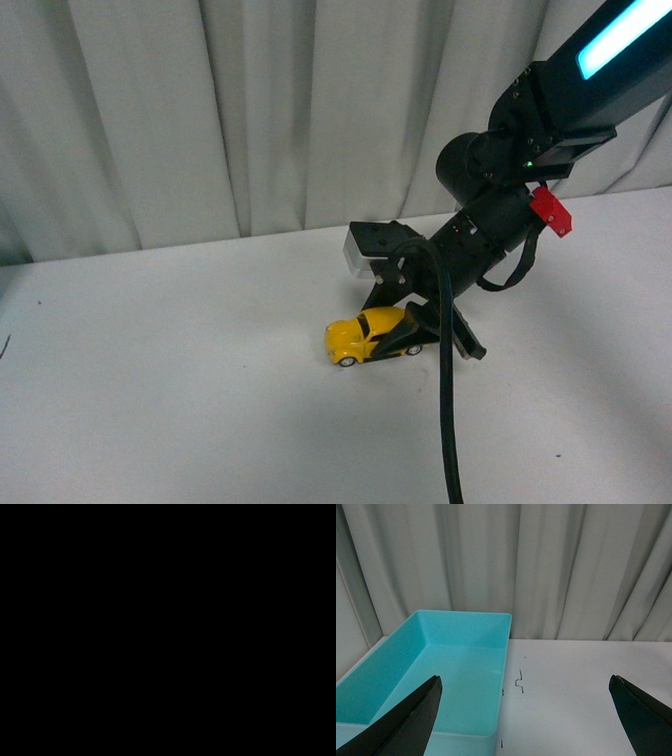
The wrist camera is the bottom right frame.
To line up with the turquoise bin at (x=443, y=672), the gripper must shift left.
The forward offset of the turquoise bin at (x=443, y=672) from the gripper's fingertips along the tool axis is 28.8 cm.
